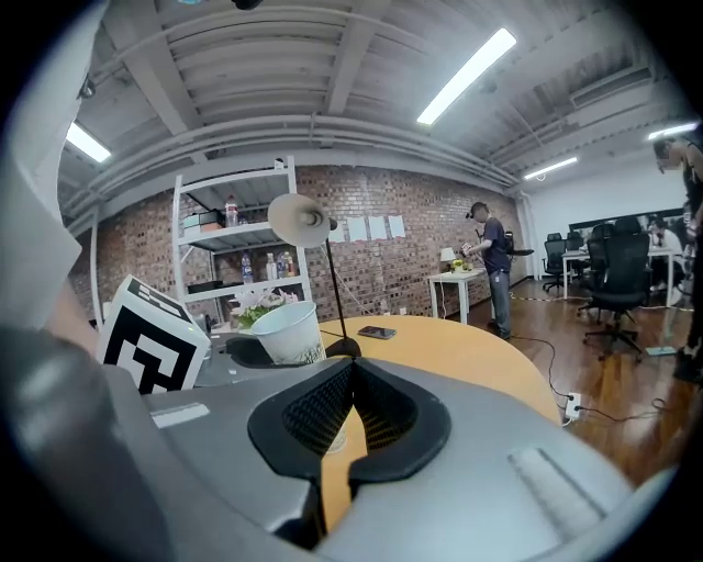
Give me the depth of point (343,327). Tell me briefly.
Estimated at 21.8 in.
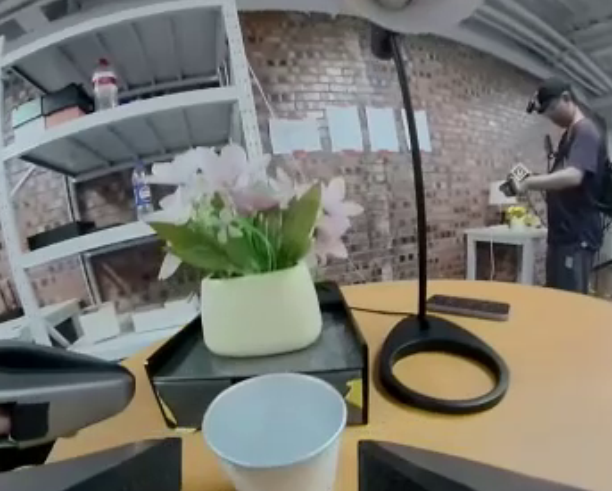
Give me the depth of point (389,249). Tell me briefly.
Estimated at 70.3 in.
